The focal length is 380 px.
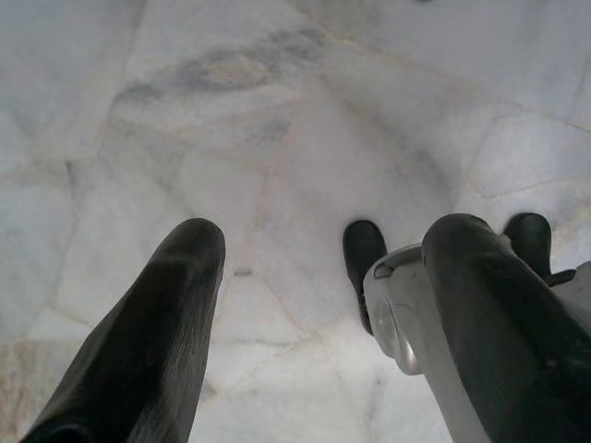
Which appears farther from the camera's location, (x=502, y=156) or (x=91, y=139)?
(x=91, y=139)

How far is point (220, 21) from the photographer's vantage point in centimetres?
61.6

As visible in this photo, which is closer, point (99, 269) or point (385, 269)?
point (385, 269)

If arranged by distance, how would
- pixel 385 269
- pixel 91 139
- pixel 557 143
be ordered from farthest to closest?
pixel 91 139
pixel 557 143
pixel 385 269

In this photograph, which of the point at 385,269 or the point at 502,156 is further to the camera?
the point at 502,156

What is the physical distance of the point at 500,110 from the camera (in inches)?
23.34

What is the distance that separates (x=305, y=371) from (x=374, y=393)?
12.0 cm

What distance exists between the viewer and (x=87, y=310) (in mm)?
672

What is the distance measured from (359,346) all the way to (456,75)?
46.4 centimetres

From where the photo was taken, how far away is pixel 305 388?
63.8 centimetres

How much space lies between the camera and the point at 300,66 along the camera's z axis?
1.997ft

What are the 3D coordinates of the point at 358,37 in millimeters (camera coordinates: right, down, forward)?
(95, -292, 599)

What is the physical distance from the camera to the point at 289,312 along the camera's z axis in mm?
633

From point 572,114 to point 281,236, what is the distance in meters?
0.498

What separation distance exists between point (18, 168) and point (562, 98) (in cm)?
92.1

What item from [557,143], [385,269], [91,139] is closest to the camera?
[385,269]

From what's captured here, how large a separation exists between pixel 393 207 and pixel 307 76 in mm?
254

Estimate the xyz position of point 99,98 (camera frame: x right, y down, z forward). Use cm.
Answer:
(-34.4, -21.1, 64.6)

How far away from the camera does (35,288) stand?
68.0 centimetres

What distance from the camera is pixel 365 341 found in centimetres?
62.5

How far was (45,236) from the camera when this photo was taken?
0.672m

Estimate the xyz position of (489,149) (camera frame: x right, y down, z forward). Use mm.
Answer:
(303, -112, 597)

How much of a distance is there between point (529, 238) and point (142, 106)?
66.3 cm
